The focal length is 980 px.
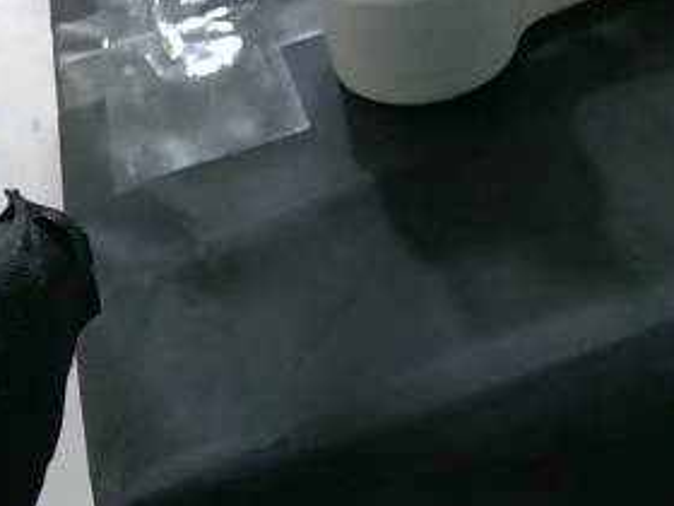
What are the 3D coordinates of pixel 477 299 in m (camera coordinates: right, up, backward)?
(0.028, -0.009, -0.198)

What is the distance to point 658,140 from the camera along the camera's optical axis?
0.219 m

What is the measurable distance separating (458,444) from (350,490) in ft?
0.069

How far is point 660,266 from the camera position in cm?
19.4

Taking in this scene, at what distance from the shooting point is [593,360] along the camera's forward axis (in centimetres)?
18.4

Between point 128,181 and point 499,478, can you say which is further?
point 128,181

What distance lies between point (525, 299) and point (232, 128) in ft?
0.328

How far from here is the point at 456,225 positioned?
21.5 cm

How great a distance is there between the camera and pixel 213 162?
0.250 metres

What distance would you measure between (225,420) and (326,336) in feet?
0.085

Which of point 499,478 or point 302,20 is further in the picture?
point 302,20

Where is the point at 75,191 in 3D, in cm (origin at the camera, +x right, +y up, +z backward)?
(-6.9, 1.6, -25.9)

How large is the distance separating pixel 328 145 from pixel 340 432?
0.276 ft

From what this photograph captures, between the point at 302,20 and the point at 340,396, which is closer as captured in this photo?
the point at 340,396

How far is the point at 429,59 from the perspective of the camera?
0.776 ft

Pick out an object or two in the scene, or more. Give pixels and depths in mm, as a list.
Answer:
- round socket [417, 37]: 233 mm

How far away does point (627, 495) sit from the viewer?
0.185 metres

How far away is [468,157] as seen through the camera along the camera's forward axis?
229mm
